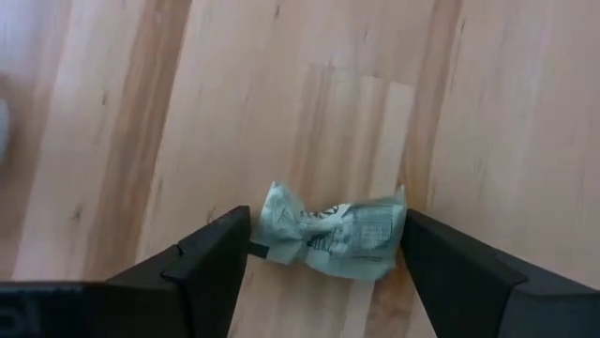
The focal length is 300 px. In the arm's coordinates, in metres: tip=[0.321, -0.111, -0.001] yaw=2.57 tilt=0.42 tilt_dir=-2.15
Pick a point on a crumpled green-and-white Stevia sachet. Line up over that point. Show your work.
Crumpled green-and-white Stevia sachet: pixel (333, 238)
Where the gripper would land: (330, 224)
Error right in the image: about 0.000 m
Error up in the image: about -0.004 m
Image right, in the arm's axes = (cos(yaw), sin(yaw)) = (cos(2.57), sin(2.57)) = (-0.841, 0.541)
Image up, in the arm's axes = (-sin(yaw), cos(yaw)) = (-0.541, -0.841)
Move = error right * image right + error up * image up = 0.000 * (-0.841, 0.541) + (-0.004) * (-0.541, -0.841) = (0.002, 0.003) m
New position = tip + move = (0.321, -0.111) + (0.002, 0.003) = (0.323, -0.108) m
Distance to move = sqrt(0.002^2 + 0.003^2) = 0.004 m
Lined up already (within 0.02 m)? 0.004 < 0.02, so yes
